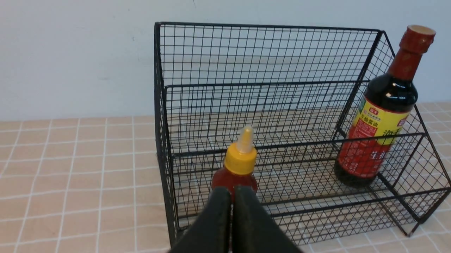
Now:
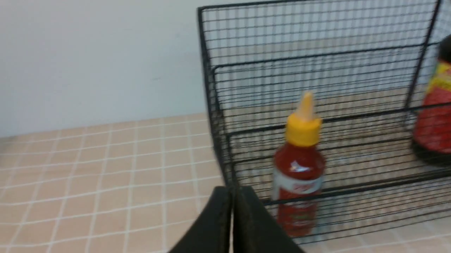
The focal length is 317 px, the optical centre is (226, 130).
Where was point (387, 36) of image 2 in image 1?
[328, 63]
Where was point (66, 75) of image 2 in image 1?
[4, 66]
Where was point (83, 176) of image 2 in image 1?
[15, 176]
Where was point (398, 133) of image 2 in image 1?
[327, 152]
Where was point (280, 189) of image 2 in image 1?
hidden
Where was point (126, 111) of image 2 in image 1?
[68, 108]
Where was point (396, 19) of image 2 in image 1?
[339, 51]
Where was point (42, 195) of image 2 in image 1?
out of view
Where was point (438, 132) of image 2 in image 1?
[357, 161]
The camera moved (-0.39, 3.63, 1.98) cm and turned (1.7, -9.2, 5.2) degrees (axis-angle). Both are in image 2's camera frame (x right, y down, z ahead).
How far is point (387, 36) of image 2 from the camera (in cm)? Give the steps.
Match in image 1: (328, 63)
Lens distortion: small
With the camera's turn undone = (328, 63) rotated by (-1.7, 9.2, -5.2) degrees = (380, 57)
Shift in y = 57 − 36 = 21 px
Pixels from centre = 57 − 130 = -73 px
Depth = (focal length × move down − pixels from centre × move ahead) ÷ shift = (317 × 3.63 − (-73) × 1.98) ÷ 21 = (1150.71 − (-144.54)) ÷ 21 = 1295.25 ÷ 21 = 61.7 cm
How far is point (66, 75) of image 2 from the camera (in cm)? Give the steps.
Match in image 1: (4, 66)
Lens distortion: small
With the camera's turn undone = (4, 66) rotated by (-1.7, 9.2, -5.2) degrees = (70, 97)
Shift in y = 97 − 75 = 22 px
Pixels from centre = 97 − 130 = -33 px
Depth = (focal length × move down − pixels from centre × move ahead) ÷ shift = (317 × 3.63 − (-33) × 1.98) ÷ 22 = (1150.71 − (-65.34)) ÷ 22 = 1216.05 ÷ 22 = 55.3 cm
